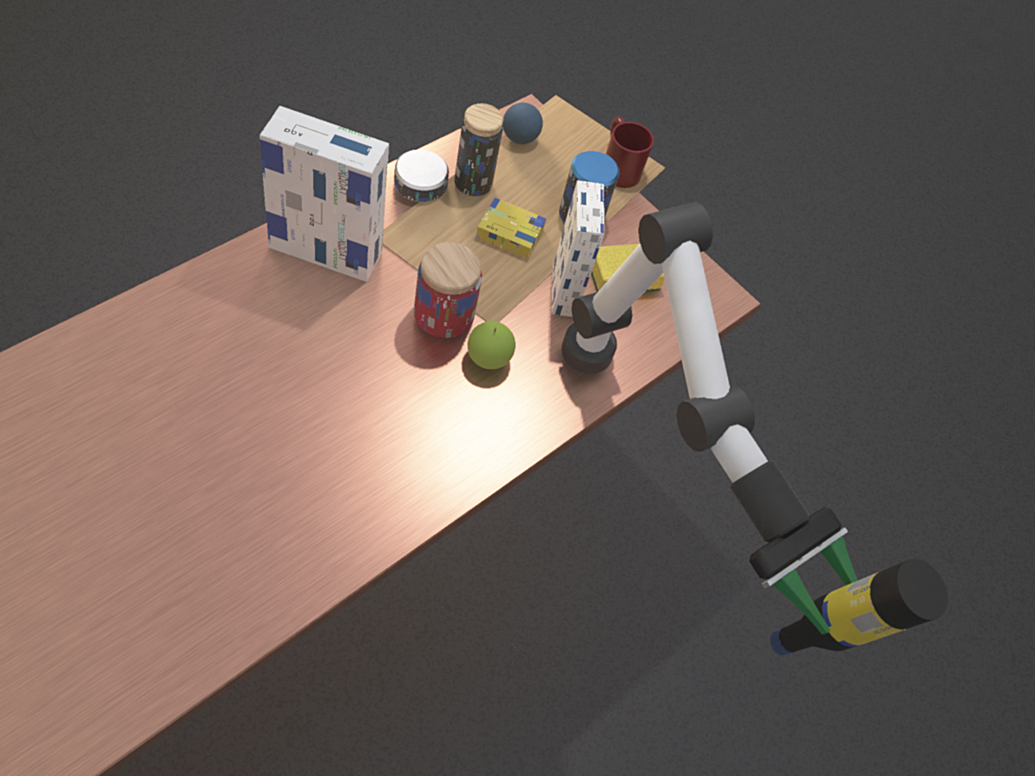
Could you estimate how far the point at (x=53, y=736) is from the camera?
about 1.09m
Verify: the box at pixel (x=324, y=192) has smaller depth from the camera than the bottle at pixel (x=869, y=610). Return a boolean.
false
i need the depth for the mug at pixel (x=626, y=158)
about 1.61m
